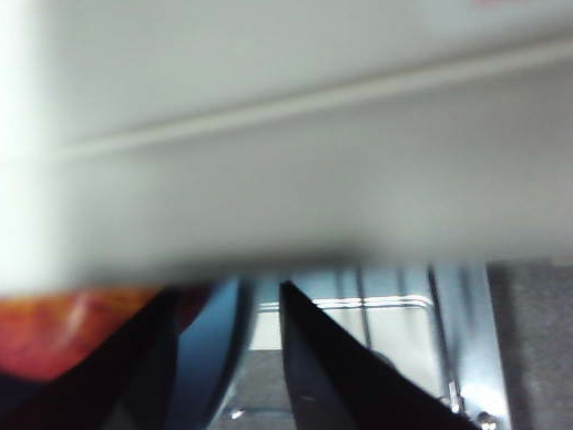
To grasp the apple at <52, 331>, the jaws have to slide left.
